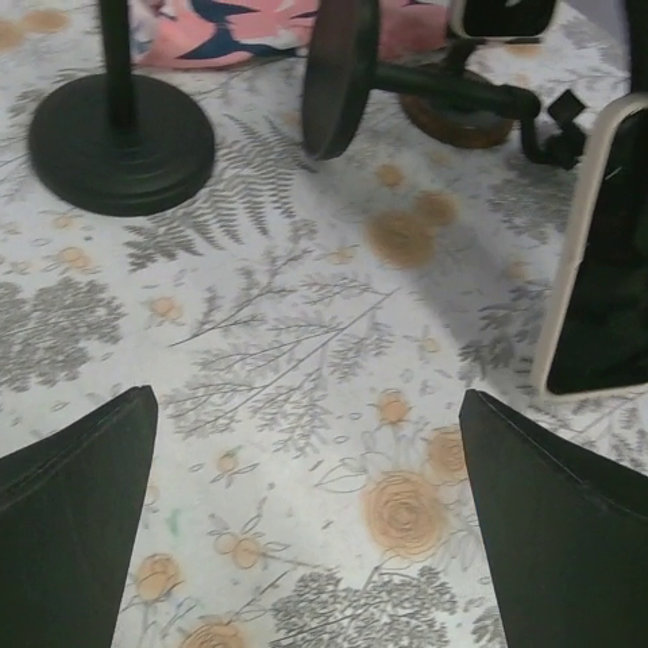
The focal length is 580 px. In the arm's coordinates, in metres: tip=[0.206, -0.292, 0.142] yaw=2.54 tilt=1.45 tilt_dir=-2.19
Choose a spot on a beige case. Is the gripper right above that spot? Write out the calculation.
Beige case: at (637, 101)
Going straight down, the gripper lands at: (255, 532)
Error right in the picture: about 0.123 m
Error up in the picture: about 0.130 m
Picture right, in the arm's axes = (cos(yaw), sin(yaw)) = (cos(2.54), sin(2.54)) = (-0.824, 0.566)
Picture up, in the arm's axes = (-sin(yaw), cos(yaw)) = (-0.566, -0.824)
Move = error right * picture right + error up * picture up = 0.123 * (-0.824, 0.566) + 0.130 * (-0.566, -0.824) = (-0.175, -0.038) m
Goal = tip + move = (0.206, -0.292) + (-0.175, -0.038) = (0.031, -0.330) m
Distance to move = sqrt((-0.175)^2 + (-0.038)^2) = 0.179 m
Lined up (within 0.02 m)? 0.179 >= 0.02, so no
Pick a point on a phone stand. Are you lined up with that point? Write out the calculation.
Phone stand: at (120, 141)
Going straight down, the gripper lands at: (255, 532)
Error right in the picture: about -0.096 m
Error up in the picture: about 0.212 m
Picture right, in the arm's axes = (cos(yaw), sin(yaw)) = (cos(2.54), sin(2.54)) = (-0.824, 0.566)
Picture up, in the arm's axes = (-sin(yaw), cos(yaw)) = (-0.566, -0.824)
Move = error right * picture right + error up * picture up = -0.096 * (-0.824, 0.566) + 0.212 * (-0.566, -0.824) = (-0.041, -0.229) m
Goal = tip + move = (0.206, -0.292) + (-0.041, -0.229) = (0.165, -0.521) m
Distance to move = sqrt((-0.041)^2 + (-0.229)^2) = 0.233 m
Lined up (within 0.02 m)? 0.233 >= 0.02, so no
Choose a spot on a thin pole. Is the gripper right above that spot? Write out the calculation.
Thin pole: at (112, 53)
Going straight down, the gripper lands at: (255, 532)
Error right in the picture: about -0.098 m
Error up in the picture: about 0.220 m
Picture right, in the arm's axes = (cos(yaw), sin(yaw)) = (cos(2.54), sin(2.54)) = (-0.824, 0.566)
Picture up, in the arm's axes = (-sin(yaw), cos(yaw)) = (-0.566, -0.824)
Move = error right * picture right + error up * picture up = -0.098 * (-0.824, 0.566) + 0.220 * (-0.566, -0.824) = (-0.044, -0.237) m
Goal = tip + move = (0.206, -0.292) + (-0.044, -0.237) = (0.162, -0.529) m
Distance to move = sqrt((-0.044)^2 + (-0.237)^2) = 0.241 m
Lined up (within 0.02 m)? 0.241 >= 0.02, so no
